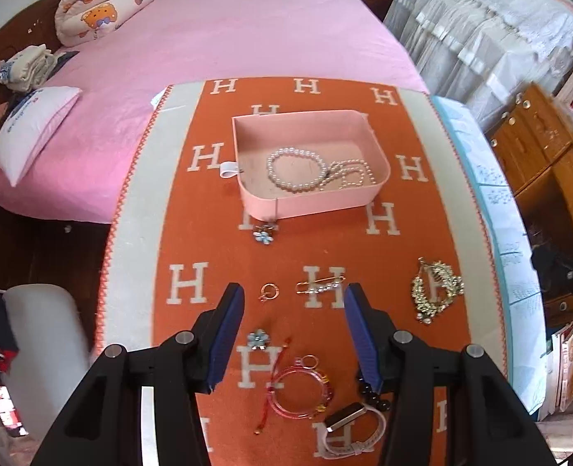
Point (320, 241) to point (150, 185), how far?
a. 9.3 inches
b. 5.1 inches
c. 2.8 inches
a.
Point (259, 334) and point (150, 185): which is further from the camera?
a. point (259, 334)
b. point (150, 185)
b.
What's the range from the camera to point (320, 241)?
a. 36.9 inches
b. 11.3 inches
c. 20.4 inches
b.
